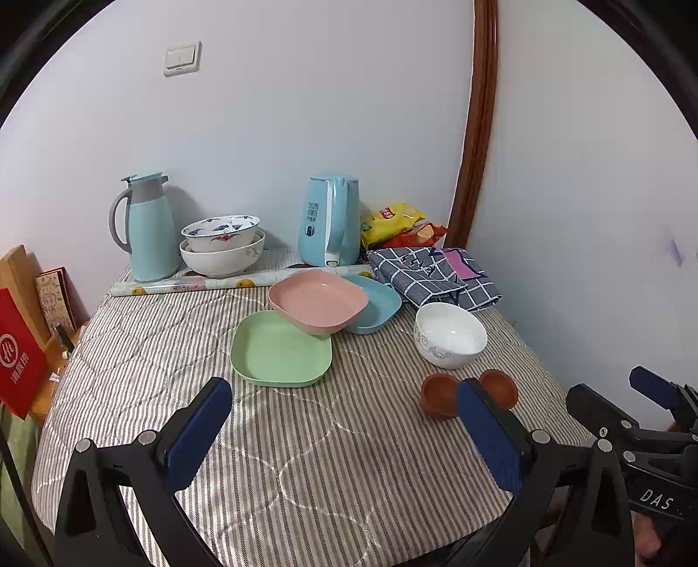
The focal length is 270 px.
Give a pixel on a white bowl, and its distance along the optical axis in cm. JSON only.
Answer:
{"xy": [449, 334], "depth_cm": 42.9}

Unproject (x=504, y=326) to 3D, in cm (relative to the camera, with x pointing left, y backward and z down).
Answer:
(-34.5, -50.5, 4.9)

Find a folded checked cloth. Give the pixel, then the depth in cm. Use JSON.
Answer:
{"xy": [432, 272], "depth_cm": 55.3}

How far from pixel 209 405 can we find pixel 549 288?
68.3 cm

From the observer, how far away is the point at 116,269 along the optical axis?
549mm

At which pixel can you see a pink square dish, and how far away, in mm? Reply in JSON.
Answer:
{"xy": [317, 302], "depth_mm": 446}

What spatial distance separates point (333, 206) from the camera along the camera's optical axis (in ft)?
1.563

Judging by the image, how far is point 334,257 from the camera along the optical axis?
0.566 meters

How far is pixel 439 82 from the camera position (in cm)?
52.1

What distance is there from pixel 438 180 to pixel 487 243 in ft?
0.782

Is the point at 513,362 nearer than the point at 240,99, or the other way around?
the point at 513,362

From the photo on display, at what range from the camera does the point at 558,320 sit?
0.479 metres

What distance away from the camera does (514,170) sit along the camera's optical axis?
540mm

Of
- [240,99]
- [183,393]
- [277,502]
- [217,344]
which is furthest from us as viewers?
[240,99]

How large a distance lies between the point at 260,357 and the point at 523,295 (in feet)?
2.078

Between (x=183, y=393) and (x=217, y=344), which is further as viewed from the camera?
(x=217, y=344)

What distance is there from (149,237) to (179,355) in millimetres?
284

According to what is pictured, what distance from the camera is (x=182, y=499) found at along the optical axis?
18.9 cm

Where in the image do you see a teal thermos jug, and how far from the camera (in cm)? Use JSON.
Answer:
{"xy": [146, 227], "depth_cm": 43.1}

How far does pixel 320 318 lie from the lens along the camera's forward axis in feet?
1.353

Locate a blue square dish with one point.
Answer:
[374,303]

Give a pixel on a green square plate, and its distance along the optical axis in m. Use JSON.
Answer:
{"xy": [282, 351], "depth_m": 0.386}

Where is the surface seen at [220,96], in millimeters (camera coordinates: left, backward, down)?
(286, -430, -476)
